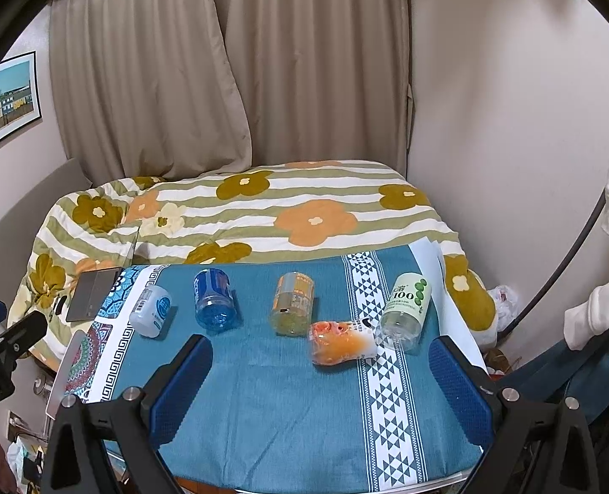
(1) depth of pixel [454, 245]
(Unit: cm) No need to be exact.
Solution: 68 cm
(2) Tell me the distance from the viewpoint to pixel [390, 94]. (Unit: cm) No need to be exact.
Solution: 122 cm
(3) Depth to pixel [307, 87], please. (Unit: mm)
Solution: 1205 mm
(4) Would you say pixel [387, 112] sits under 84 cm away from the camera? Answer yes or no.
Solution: no
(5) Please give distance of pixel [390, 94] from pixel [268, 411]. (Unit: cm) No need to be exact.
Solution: 152 cm
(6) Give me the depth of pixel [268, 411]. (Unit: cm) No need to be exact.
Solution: 28 cm
